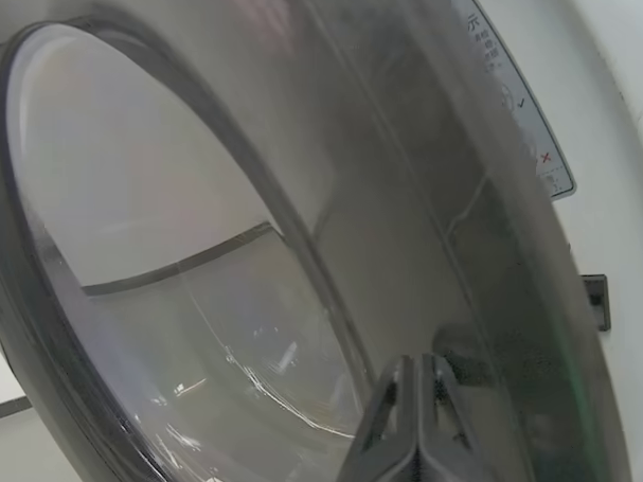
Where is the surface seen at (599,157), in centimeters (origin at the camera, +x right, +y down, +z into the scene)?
(8.4, -2.6, 15.1)

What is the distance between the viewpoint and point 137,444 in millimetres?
363

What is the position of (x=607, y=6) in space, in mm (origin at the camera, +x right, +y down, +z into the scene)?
(74, -61, 130)

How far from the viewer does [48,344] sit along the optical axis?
34.9 cm

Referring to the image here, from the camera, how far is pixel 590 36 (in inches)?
5.42

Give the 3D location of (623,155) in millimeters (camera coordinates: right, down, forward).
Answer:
(89, -26, 145)

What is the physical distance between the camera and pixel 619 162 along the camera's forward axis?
0.15m

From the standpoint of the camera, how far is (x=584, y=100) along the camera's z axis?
14.8 cm

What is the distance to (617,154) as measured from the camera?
147 mm

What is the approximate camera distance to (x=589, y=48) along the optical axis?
0.457 ft

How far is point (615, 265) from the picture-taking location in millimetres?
156

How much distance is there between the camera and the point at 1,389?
4.765 ft
